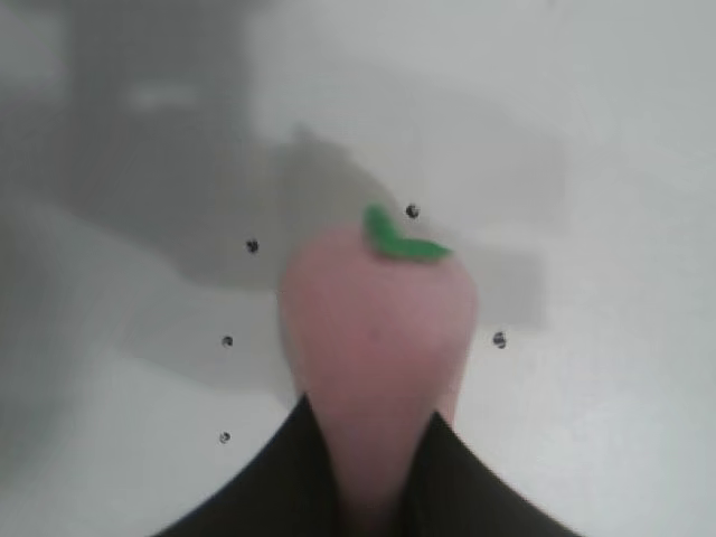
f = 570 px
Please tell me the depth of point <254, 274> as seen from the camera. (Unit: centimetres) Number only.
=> 16.7
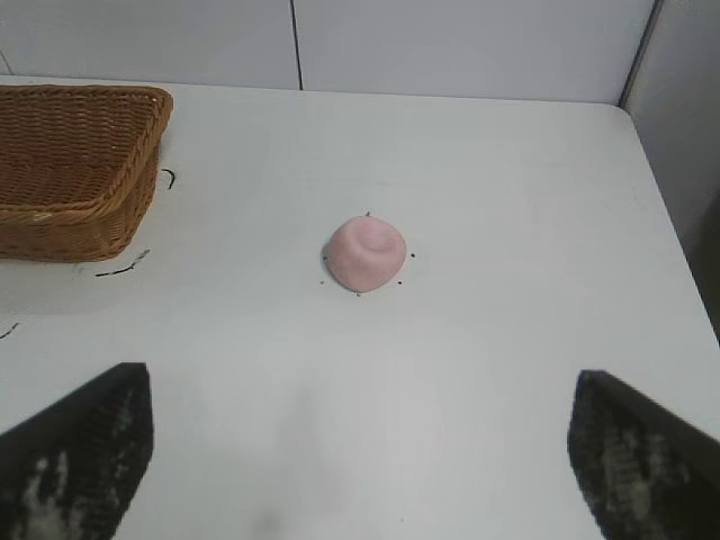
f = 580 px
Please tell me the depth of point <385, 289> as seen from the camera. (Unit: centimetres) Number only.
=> 47.7
